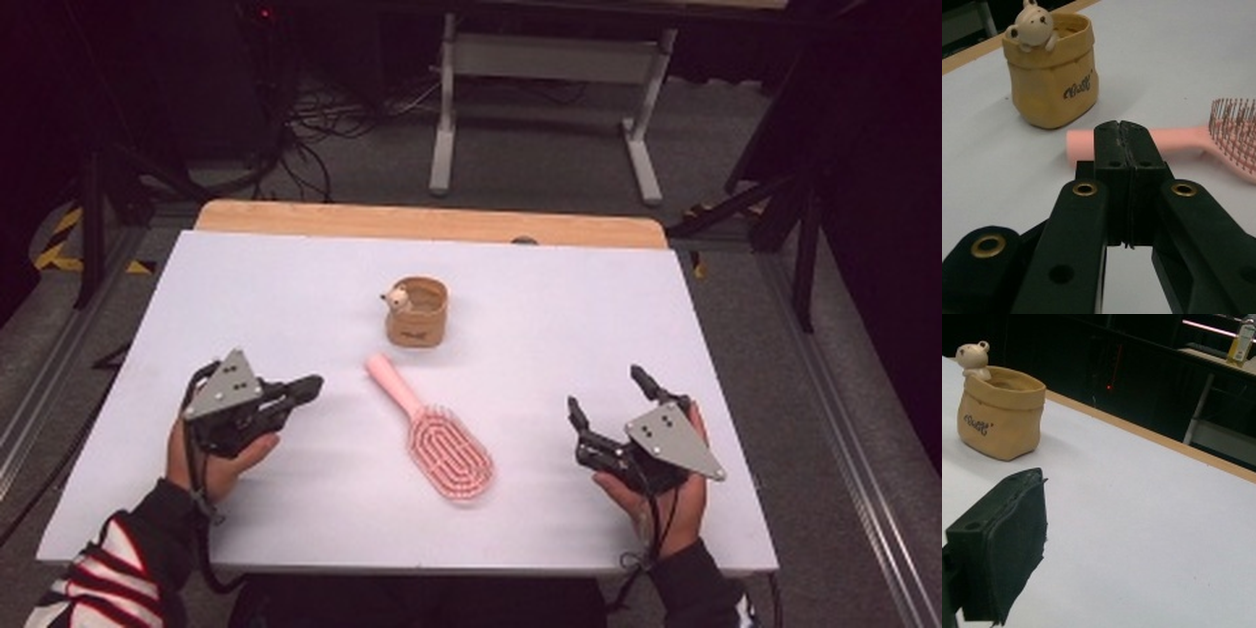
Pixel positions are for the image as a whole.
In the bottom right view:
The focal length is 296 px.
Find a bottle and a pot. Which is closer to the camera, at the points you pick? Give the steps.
Bottle: pixel (1241, 339), depth ≈ 118.0 cm
Pot: pixel (998, 409), depth ≈ 27.8 cm
Comparison: 27.8 < 118.0
Closer to the camera: pot
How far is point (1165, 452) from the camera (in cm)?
43.5
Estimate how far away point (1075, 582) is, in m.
0.201
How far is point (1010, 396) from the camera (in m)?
0.273
